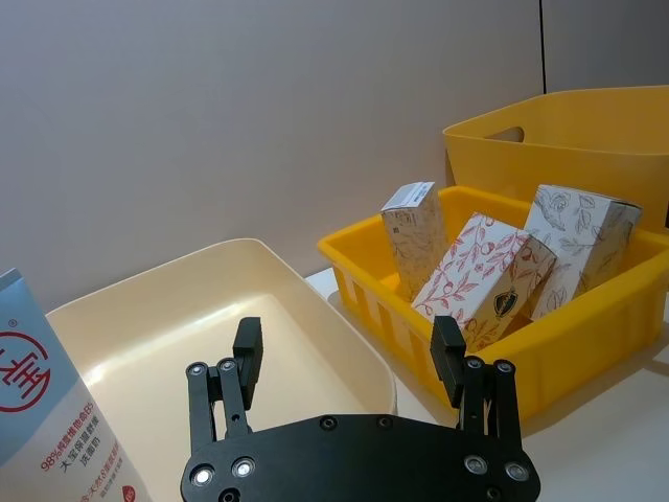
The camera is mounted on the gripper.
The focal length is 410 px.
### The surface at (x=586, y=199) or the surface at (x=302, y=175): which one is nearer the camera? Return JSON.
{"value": "surface at (x=586, y=199)"}

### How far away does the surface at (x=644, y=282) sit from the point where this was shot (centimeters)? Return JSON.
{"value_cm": 23.7}

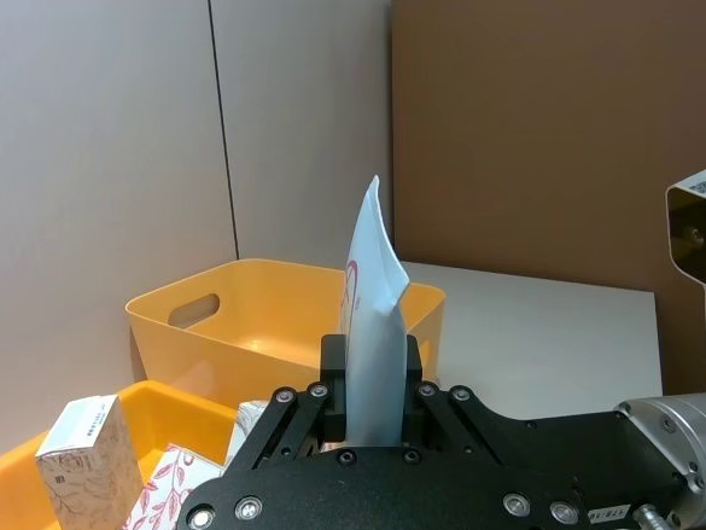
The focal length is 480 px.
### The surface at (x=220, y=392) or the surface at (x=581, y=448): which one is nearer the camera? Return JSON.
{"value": "surface at (x=581, y=448)"}

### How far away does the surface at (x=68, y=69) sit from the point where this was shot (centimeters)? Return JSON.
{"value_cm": 41.3}

